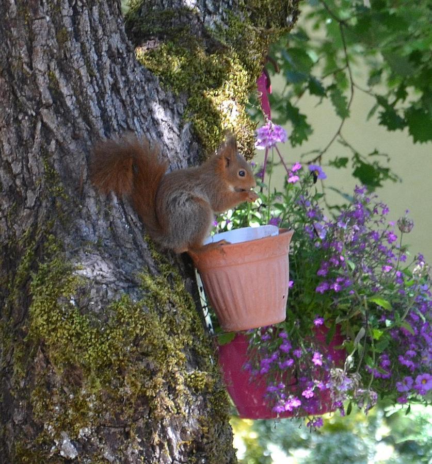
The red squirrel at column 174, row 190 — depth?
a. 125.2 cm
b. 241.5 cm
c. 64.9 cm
a
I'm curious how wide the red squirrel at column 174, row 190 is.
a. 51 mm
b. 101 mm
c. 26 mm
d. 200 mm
d
